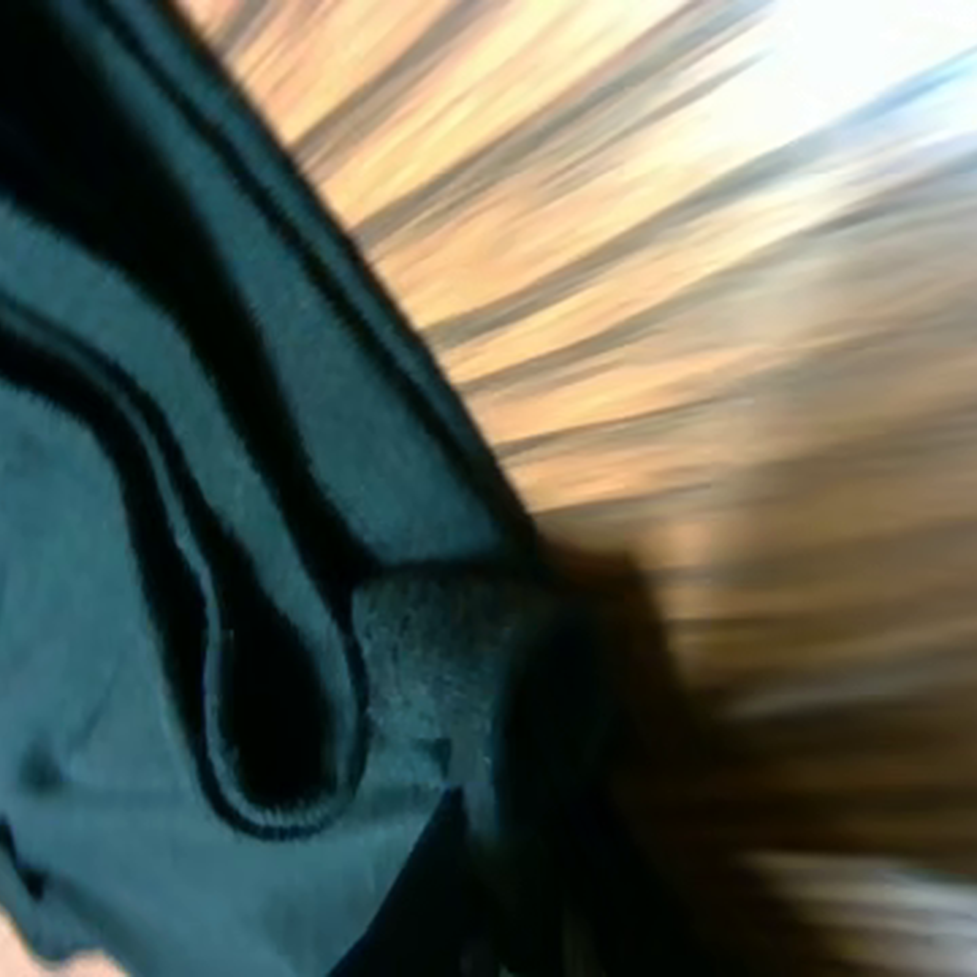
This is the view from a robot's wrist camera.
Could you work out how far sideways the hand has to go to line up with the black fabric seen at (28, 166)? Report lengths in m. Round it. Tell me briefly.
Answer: Roughly 0.05 m to the left.
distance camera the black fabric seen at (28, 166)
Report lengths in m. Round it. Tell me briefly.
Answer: That's 0.08 m.
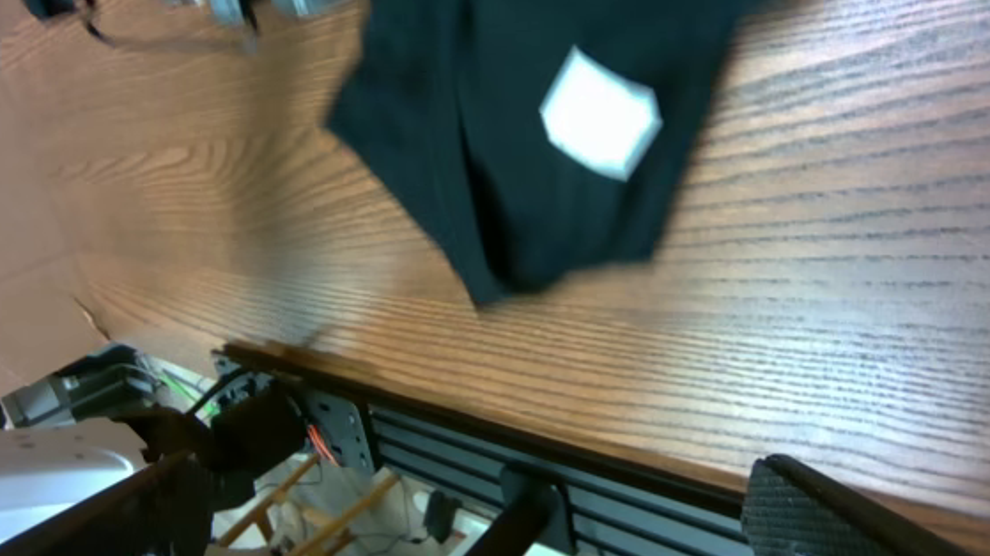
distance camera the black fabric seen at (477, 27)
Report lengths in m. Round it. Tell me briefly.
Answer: That's 0.28 m.
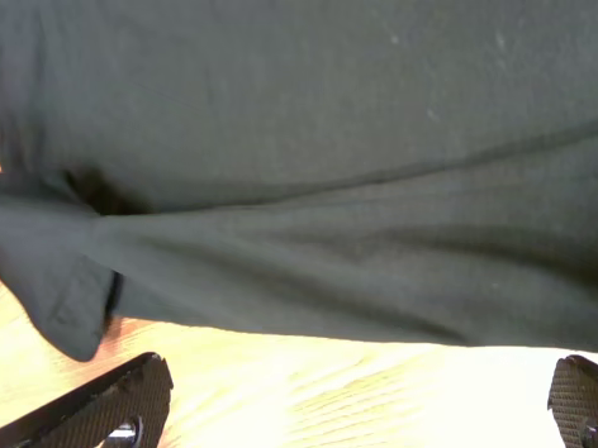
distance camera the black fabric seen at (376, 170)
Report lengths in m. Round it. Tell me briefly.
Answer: That's 0.26 m.
